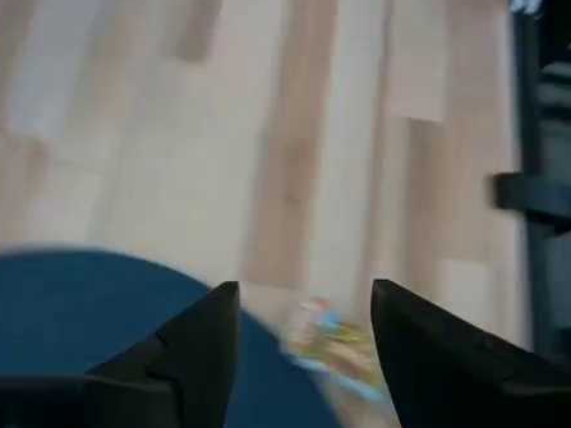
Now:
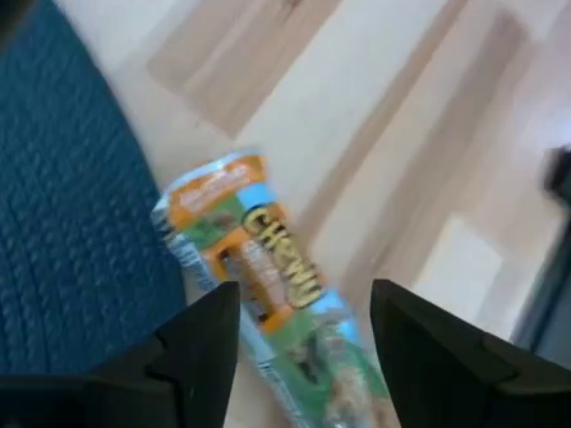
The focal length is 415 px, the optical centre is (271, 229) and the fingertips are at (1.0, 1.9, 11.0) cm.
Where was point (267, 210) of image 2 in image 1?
[339, 322]
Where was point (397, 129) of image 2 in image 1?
[382, 231]
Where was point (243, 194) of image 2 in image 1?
[322, 321]
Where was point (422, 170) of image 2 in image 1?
[408, 246]
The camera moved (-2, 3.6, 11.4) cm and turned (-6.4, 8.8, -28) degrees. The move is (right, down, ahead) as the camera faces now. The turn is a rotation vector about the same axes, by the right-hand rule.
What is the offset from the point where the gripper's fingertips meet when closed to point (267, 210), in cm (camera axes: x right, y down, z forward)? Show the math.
In image 1: (339, 322)
Lens distortion: small
With the camera's turn undone = (339, 322) rotated by (6.4, -8.8, 28) degrees = (237, 281)
Shift in y = 281 - 210 = 71 px
Pixels from centre = 281 - 229 = 52 px
Depth = (focal length * move down - pixels from centre * move ahead) / shift = (415 * 3.6 - 52 * 11.4) / 71 = (1494 - 592.8) / 71 = 901.2 / 71 = 12.7 cm
Right of the camera = (x - centre x) * depth / focal length = (267 - 271) * 12.7 / 415 = -0.1 cm
Down from the camera = (y - centre y) * depth / focal length = (210 - 229) * 12.7 / 415 = -0.6 cm
From the fingertips = (right, down, depth) - fingertips = (-0.1, -0.6, 12.7) - (1.0, 1.9, 11.0) = (-1.1, -2.5, 1.7) cm
Between the fingers? no
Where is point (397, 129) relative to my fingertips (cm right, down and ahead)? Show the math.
In image 1: (382, 231)
Lens distortion: small
With the camera's turn undone = (382, 231) rotated by (6.4, -8.8, 28) degrees = (316, 222)
Shift in y = 222 - 129 = 93 px
Pixels from centre = 222 - 229 = -7 px
Depth = (focal length * move down - pixels from centre * move ahead) / shift = (415 * 3.6 - (-7) * 11.4) / 93 = (1494 - (-79.8)) / 93 = 1573.8 / 93 = 16.9 cm
Right of the camera = (x - centre x) * depth / focal length = (397 - 271) * 16.9 / 415 = 5.1 cm
Down from the camera = (y - centre y) * depth / focal length = (129 - 229) * 16.9 / 415 = -4.1 cm
From the fingertips = (right, down, depth) - fingertips = (5.1, -4.1, 16.9) - (1.0, 1.9, 11.0) = (4.1, -6.0, 5.9) cm
Between the fingers? no
